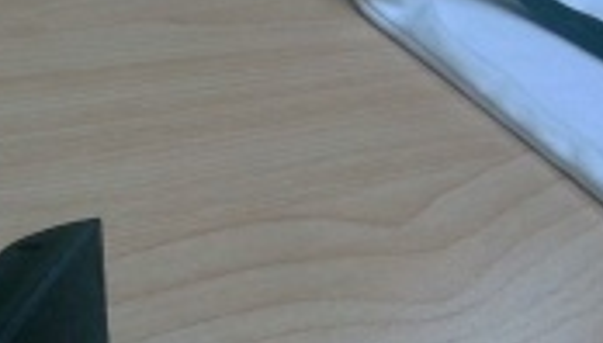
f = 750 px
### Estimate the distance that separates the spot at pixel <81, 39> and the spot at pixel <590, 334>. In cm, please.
Roughly 16.7 centimetres

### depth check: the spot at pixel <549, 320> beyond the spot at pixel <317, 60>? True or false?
False

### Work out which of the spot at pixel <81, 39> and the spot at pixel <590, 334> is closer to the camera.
The spot at pixel <590, 334>

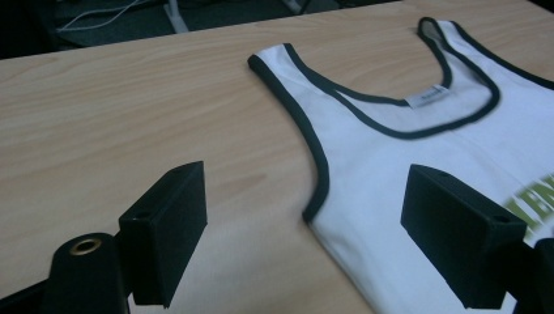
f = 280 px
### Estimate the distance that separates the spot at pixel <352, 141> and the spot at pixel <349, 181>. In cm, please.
Roughly 3.9 centimetres

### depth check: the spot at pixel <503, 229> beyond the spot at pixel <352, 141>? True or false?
False

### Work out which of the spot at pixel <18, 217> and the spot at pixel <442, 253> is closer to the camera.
The spot at pixel <442, 253>

